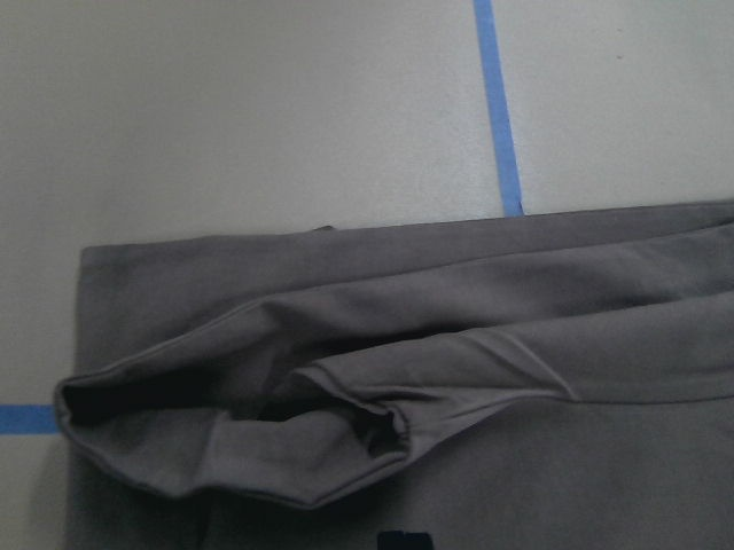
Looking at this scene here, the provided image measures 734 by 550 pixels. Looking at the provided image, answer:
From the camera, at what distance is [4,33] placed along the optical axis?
243 mm

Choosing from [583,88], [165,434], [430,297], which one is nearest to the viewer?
[165,434]

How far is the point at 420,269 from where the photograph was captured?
0.738 ft

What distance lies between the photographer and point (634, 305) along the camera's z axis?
23.1 centimetres

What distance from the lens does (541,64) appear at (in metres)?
0.277

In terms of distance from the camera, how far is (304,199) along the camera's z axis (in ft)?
0.756

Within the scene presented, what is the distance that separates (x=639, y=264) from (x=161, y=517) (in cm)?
21.9

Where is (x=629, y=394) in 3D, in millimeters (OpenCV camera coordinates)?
(106, 48, 217)

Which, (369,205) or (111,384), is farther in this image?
(369,205)

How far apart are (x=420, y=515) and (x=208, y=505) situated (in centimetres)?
7.4

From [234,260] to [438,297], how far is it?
0.277 feet

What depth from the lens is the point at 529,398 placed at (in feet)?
0.687

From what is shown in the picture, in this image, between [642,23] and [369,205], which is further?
[642,23]

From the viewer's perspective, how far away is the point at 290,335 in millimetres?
203

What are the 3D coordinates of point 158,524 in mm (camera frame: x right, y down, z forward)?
(-70, 83, 179)

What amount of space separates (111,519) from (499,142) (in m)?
0.223

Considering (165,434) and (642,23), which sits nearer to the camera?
(165,434)

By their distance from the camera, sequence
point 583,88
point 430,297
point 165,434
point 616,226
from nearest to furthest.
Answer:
point 165,434 < point 430,297 < point 616,226 < point 583,88

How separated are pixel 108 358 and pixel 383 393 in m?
0.102

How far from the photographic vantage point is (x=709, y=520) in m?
0.200

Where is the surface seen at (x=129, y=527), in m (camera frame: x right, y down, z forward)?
(-0.080, 0.084, 0.178)

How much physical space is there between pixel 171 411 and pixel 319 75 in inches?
6.55

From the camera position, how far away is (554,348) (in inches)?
8.38
